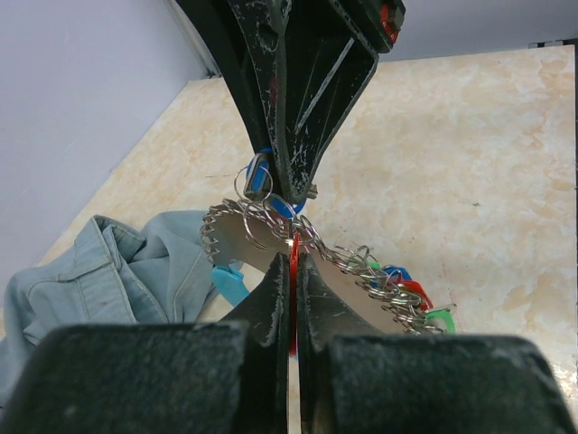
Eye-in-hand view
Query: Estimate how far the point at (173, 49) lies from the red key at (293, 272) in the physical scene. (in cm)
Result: 78.6 centimetres
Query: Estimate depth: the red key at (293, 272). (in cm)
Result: 12.6 centimetres
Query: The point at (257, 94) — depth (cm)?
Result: 14.6 centimetres
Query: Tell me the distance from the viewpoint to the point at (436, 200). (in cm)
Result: 38.9 centimetres
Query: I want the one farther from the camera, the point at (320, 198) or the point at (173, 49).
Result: the point at (173, 49)
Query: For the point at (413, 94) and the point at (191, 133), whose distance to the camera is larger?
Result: the point at (191, 133)
